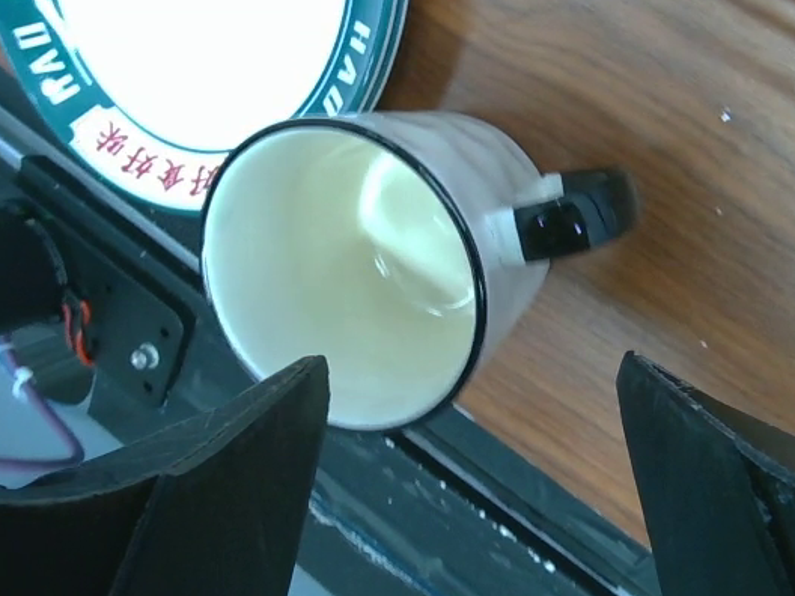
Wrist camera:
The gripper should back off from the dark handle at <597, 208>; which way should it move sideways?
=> left
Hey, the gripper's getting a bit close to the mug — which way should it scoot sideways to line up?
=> left
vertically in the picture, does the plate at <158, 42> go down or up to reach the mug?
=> down
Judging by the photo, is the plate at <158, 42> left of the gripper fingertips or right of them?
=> left
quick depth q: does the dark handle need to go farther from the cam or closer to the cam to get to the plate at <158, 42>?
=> farther
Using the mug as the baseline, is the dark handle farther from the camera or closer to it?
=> closer
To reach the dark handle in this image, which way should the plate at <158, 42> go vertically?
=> down
